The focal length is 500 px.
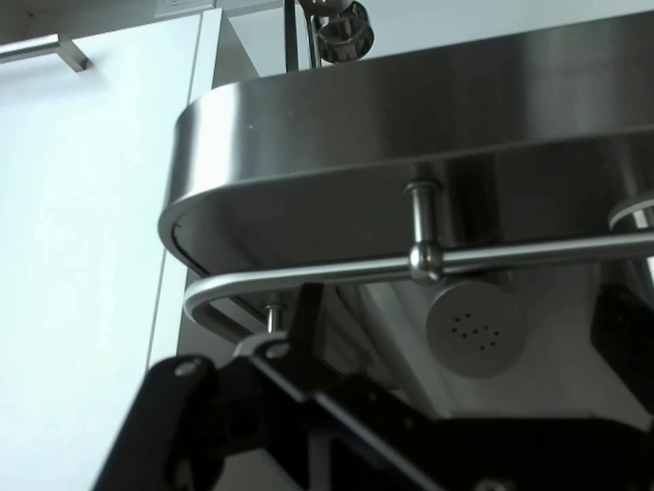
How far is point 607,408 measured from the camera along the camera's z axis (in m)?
0.248

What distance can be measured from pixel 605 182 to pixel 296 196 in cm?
11.6

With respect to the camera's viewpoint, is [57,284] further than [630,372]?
Yes

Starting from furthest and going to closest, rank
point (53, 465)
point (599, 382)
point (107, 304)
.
point (107, 304) → point (53, 465) → point (599, 382)

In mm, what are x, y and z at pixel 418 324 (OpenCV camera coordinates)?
(50, 43, 268)

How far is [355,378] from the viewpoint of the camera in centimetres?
9.8

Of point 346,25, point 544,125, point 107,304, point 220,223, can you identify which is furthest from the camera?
point 346,25

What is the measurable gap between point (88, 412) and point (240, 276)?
0.730 ft

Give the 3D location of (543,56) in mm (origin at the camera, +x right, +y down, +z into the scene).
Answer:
(75, -65, 168)

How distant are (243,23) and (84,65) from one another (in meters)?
0.475

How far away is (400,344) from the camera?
0.880 feet

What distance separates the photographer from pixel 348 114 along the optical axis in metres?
0.182

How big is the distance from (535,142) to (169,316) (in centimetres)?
27.8

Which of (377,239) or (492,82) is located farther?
(377,239)

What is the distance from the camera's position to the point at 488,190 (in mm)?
185

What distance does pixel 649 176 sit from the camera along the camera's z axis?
0.176 m

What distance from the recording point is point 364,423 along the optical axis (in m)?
0.084

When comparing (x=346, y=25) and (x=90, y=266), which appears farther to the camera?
(x=346, y=25)

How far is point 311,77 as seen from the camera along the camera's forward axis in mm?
193

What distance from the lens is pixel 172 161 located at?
0.709 ft

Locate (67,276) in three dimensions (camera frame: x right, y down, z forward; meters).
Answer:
(-0.199, 0.024, 0.400)

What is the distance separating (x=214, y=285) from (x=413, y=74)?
0.108m

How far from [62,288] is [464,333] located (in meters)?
0.329
